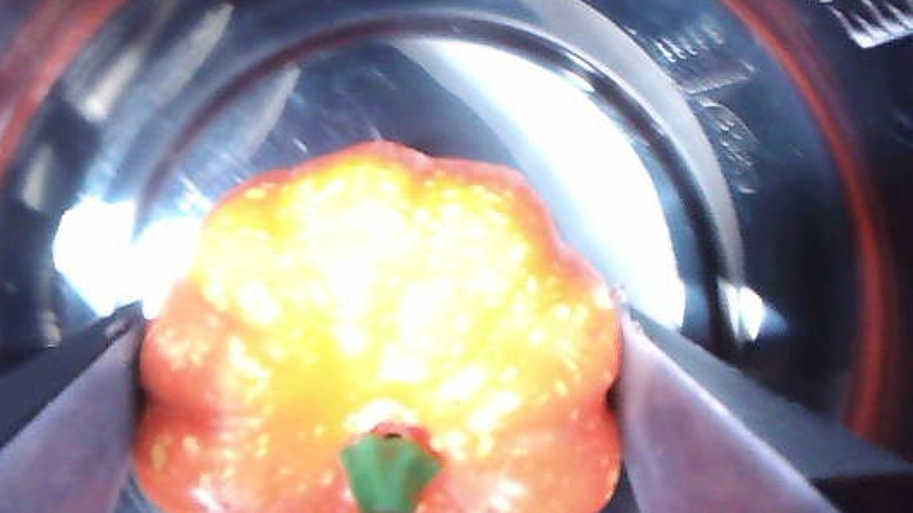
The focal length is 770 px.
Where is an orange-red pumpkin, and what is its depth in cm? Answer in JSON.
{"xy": [381, 361], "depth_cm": 10.6}
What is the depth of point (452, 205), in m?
0.110
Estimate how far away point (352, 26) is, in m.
0.182
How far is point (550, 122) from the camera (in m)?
0.191
